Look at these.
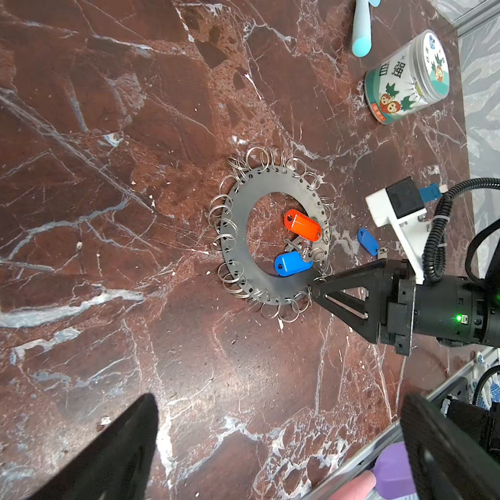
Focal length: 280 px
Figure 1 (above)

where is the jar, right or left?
right
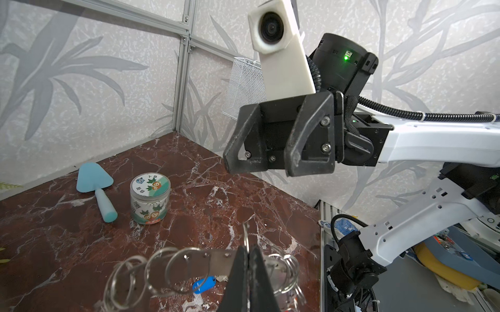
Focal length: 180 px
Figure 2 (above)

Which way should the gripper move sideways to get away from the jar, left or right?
right
